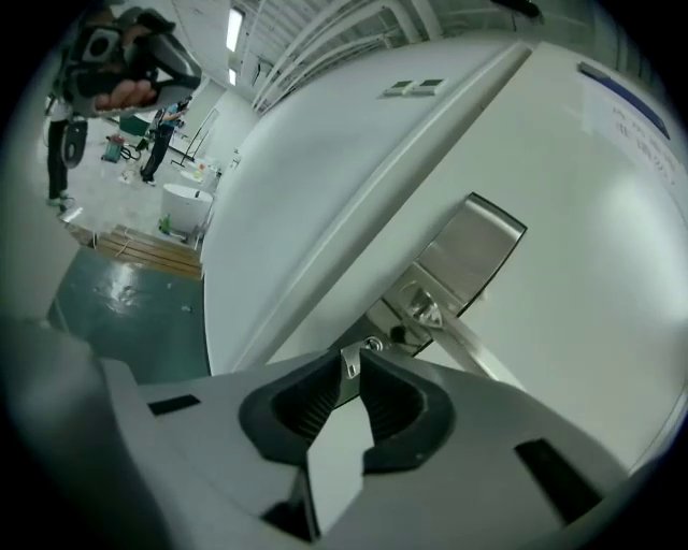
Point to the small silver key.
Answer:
(349, 364)

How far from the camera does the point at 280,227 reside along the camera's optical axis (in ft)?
1.60

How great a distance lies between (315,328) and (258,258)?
40.9cm

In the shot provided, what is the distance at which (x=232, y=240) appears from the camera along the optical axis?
81.0 centimetres

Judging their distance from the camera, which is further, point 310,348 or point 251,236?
point 251,236

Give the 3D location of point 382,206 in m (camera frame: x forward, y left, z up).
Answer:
(0.259, -0.061, 0.110)

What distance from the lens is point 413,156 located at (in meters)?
0.24

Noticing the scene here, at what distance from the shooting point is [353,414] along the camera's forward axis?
174mm

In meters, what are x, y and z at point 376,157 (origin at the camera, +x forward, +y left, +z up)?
(0.324, -0.071, 0.262)

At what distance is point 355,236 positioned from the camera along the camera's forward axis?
276 millimetres

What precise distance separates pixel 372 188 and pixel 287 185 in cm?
42.7

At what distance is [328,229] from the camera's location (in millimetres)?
320

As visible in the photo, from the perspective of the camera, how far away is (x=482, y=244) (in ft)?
0.45

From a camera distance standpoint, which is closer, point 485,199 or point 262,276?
point 485,199

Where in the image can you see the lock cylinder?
[373,345]

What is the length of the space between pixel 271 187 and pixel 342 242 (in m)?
0.60

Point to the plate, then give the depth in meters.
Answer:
[468,248], 0.143 meters

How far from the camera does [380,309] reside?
0.18 meters

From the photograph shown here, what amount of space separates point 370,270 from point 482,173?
7.75 inches

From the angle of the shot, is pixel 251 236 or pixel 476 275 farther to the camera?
pixel 251 236
